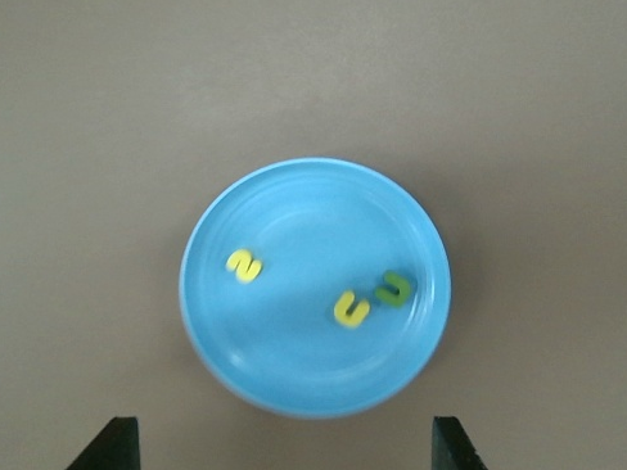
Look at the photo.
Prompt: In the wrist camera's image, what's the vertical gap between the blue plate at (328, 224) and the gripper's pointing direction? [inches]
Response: Estimate: 2.2 in up.

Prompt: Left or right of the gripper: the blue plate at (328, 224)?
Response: I'd say right.

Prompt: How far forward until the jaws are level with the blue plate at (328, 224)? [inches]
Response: That'd be 8.5 in.

